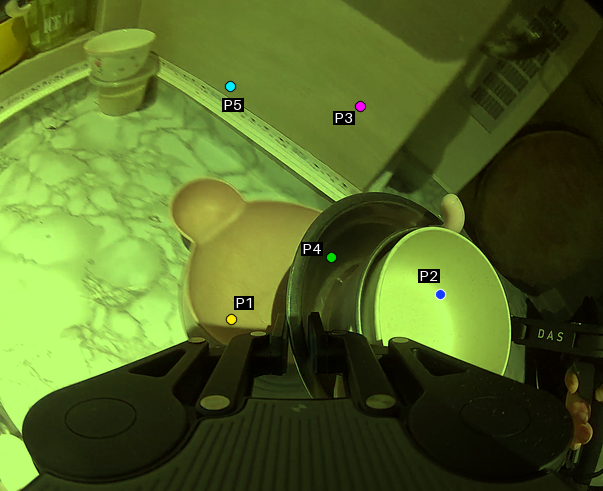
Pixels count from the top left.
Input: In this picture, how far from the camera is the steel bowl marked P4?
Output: ~0.167 meters
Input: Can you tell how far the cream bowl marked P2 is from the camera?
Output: ~0.171 meters
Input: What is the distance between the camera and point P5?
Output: ~0.328 meters
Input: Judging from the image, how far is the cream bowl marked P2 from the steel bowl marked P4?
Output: ~0.080 meters
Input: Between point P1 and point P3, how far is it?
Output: ~0.248 meters
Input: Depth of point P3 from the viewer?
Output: ~0.264 meters
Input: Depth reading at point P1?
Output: ~0.246 meters
